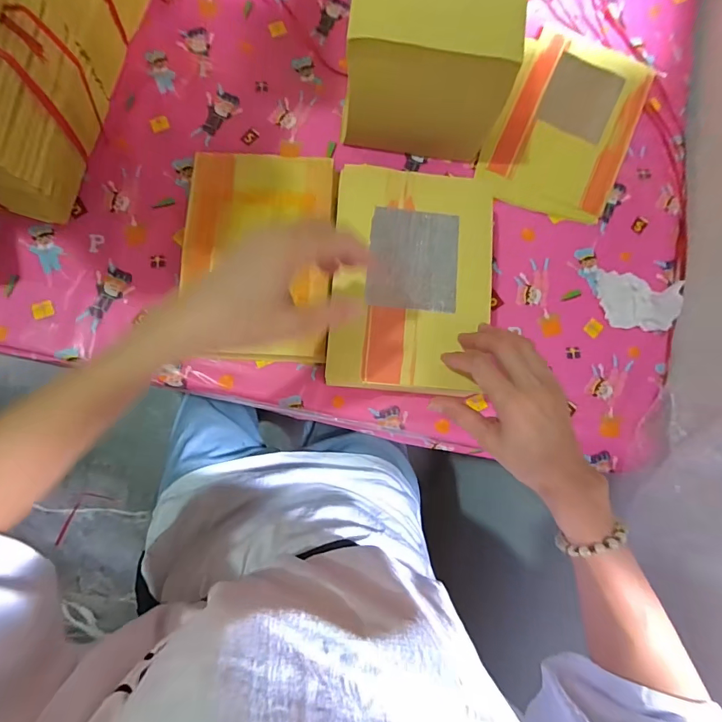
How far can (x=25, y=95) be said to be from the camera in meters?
0.346

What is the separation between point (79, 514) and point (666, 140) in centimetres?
145.8

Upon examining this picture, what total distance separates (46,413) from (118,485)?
1.060 meters

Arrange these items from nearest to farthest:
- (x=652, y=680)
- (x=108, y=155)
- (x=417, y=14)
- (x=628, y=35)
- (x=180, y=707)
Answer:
(x=180, y=707), (x=652, y=680), (x=417, y=14), (x=108, y=155), (x=628, y=35)

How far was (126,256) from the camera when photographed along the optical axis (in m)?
0.447

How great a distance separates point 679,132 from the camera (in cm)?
54.3

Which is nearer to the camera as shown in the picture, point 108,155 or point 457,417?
point 457,417

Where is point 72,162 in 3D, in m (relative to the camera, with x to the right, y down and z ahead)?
(-0.312, -0.214, 0.421)

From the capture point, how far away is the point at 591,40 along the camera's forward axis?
557 millimetres

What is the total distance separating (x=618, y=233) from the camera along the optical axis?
0.519 meters

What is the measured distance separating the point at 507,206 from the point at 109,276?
0.481 m

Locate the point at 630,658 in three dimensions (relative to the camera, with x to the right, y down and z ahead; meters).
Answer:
(0.205, 0.227, 0.314)

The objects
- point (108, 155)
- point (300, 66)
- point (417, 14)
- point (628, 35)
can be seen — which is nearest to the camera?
point (417, 14)

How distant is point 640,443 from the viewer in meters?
0.465

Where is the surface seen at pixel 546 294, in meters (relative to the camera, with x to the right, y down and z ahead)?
(0.223, -0.081, 0.495)

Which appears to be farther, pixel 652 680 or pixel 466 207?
pixel 466 207

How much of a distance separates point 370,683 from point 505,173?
21.04 inches

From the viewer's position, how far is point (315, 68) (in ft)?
1.675

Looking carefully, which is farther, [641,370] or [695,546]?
[641,370]

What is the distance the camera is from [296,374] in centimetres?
45.4

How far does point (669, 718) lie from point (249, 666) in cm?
30.6

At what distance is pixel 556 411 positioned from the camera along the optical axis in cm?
32.7

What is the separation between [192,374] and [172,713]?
312 mm
